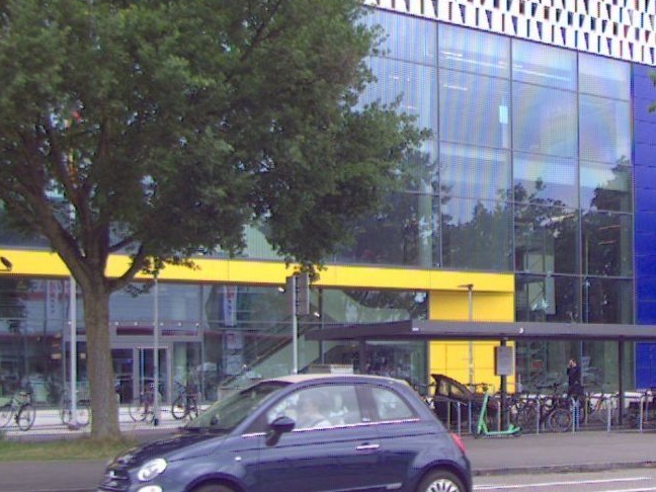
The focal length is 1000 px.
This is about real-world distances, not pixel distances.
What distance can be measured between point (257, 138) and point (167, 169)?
202 centimetres

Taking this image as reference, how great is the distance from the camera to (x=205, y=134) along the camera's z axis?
15447 mm

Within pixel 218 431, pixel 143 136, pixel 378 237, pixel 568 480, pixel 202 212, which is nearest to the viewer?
pixel 218 431

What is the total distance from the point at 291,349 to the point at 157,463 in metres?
10.9

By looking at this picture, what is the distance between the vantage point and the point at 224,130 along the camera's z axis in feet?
54.9

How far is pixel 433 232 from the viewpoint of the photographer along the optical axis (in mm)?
55927

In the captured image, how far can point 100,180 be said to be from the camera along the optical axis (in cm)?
1722

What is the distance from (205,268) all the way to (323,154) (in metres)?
16.8

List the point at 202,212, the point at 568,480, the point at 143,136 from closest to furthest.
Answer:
the point at 568,480
the point at 202,212
the point at 143,136

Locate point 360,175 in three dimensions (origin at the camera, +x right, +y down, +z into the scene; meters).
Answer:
(0.67, -1.32, 20.06)

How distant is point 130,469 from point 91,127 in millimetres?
13514

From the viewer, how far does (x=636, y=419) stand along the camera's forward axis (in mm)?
25938

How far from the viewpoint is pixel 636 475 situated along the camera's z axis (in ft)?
46.0

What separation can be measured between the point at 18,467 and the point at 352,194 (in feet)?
28.7

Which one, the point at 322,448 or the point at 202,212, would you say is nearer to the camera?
the point at 322,448

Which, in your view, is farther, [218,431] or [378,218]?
[378,218]

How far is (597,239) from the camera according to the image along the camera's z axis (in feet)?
200

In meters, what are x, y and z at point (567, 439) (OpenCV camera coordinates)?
(4.97, 3.83, 20.13)

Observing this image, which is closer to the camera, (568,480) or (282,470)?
(282,470)

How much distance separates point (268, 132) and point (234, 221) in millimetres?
1475

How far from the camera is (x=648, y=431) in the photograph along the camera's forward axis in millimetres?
22368

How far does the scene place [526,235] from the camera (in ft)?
191

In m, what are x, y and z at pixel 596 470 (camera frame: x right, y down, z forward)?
(4.19, 3.33, 15.06)
